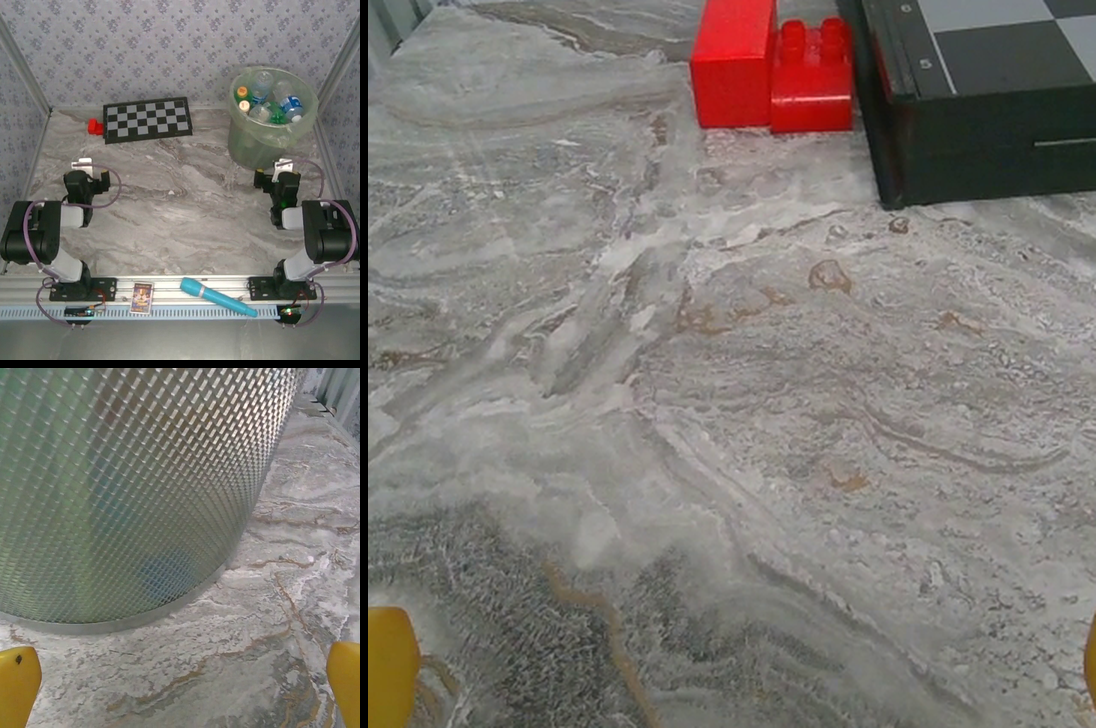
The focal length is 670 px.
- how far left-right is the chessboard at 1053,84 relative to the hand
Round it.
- 9 centimeters right
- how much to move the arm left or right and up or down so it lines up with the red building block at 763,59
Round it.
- 1 centimeter right, then 8 centimeters up
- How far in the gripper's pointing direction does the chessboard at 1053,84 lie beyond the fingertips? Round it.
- approximately 15 centimeters
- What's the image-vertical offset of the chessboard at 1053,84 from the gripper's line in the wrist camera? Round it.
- 7 centimeters up
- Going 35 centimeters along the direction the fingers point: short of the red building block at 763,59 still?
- no
